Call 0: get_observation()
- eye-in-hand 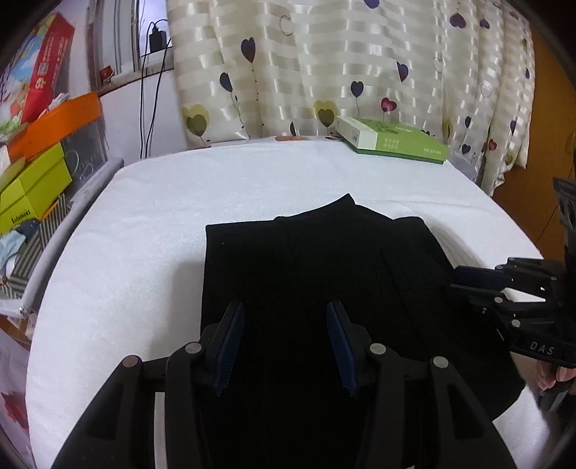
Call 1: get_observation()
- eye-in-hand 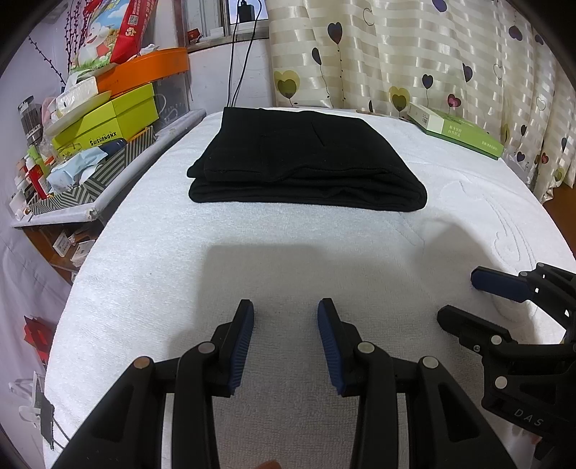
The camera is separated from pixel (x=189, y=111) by 55.1 centimetres.
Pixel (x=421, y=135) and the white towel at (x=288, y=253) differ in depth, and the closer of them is the white towel at (x=288, y=253).
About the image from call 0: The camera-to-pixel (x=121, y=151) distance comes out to 45.3 centimetres.
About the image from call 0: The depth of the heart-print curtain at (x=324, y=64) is 38.5 centimetres.
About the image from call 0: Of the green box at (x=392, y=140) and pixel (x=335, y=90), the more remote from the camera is pixel (x=335, y=90).
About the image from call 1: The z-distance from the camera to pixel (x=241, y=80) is 48.6 centimetres.
